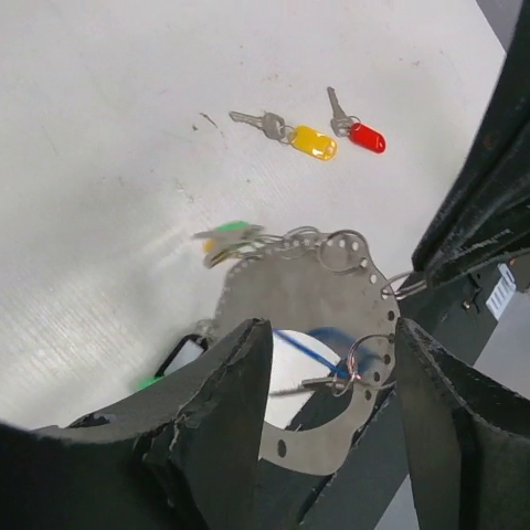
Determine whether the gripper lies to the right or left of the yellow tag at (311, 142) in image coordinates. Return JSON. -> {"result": "right"}
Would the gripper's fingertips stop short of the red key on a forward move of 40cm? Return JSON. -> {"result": false}
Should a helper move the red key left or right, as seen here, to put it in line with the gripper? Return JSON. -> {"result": "left"}
